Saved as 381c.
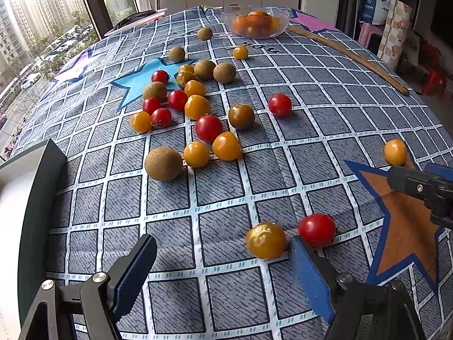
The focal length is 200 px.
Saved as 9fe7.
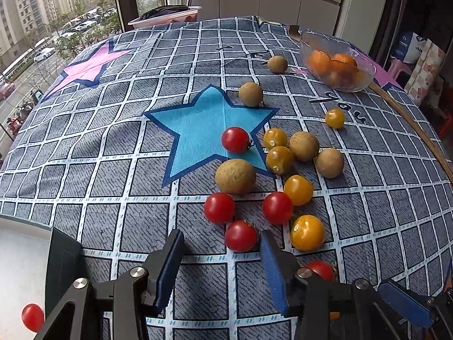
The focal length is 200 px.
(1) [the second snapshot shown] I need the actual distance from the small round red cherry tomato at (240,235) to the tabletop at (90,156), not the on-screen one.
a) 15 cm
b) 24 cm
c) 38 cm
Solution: a)
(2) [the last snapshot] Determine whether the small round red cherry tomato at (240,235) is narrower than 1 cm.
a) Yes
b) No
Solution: b)
